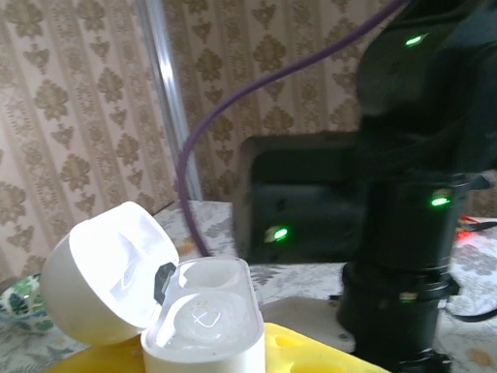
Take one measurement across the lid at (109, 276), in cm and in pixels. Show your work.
Actual size ≈ 2.0 cm
Edges: (68, 235), (153, 320)
Size in pixels = √((153 - 68)² + (320 - 235)²) = 120 px
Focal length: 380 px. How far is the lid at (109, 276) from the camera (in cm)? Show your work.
Distance from the camera = focal length × actual size / size in pixels = 380 × 2.0 / 120 = 6.3 cm
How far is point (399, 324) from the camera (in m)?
0.210
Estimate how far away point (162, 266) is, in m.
0.084
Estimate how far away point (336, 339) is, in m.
0.225
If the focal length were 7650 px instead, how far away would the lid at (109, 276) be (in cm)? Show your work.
Distance from the camera = focal length × actual size / size in pixels = 7650 × 2.0 / 120 = 127.5 cm
